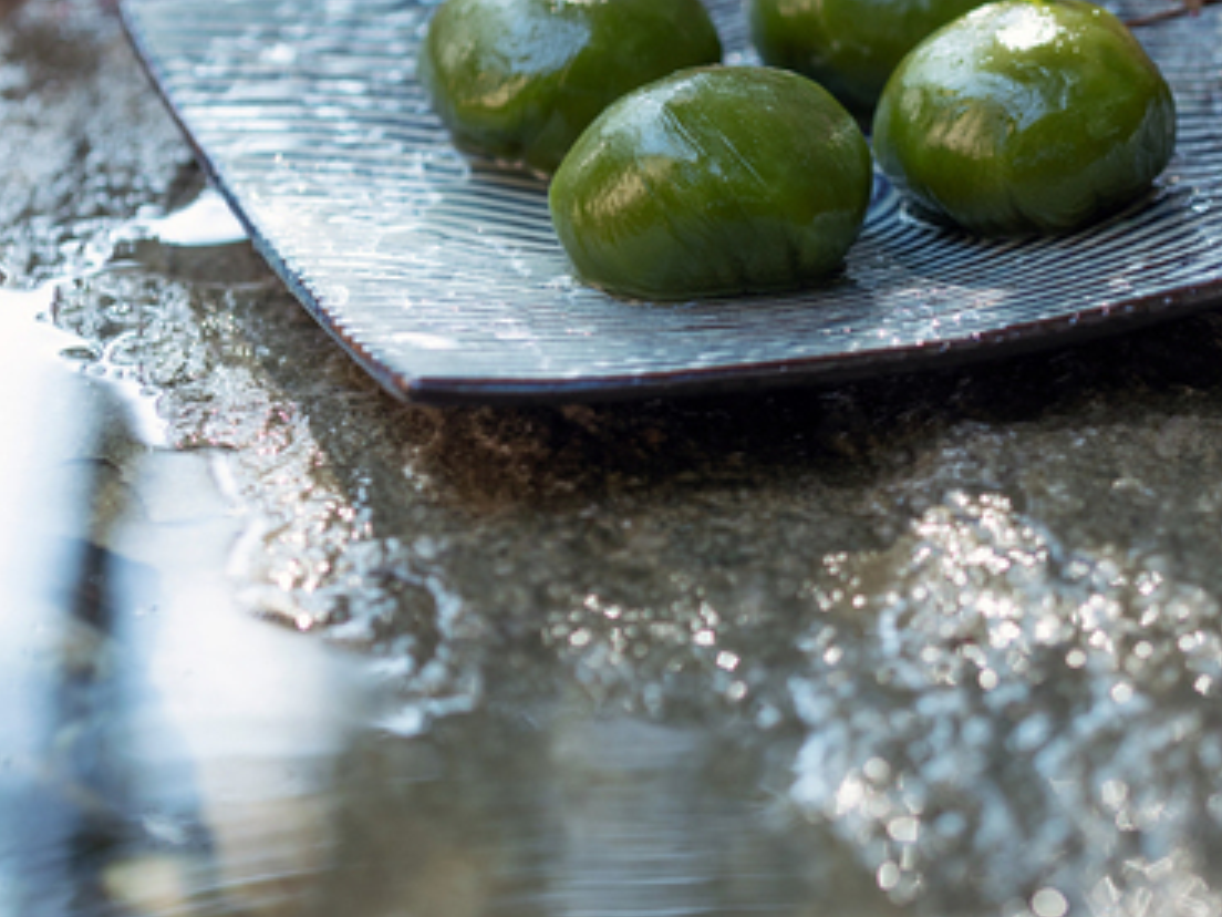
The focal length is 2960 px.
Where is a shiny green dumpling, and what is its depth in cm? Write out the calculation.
Pixel: (715, 187)
Edges: (552, 214), (868, 161)
Span in pixels = √((868 − 552)² + (214 − 161)²) = 320 px
Physical span ≈ 5.0 cm
Depth = focal length × physical span ÷ span in pixels = 2960 × 5.0 ÷ 320 = 46.2 cm
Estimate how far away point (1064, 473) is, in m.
0.455
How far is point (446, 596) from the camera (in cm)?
44.4
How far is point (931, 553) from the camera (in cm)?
44.3
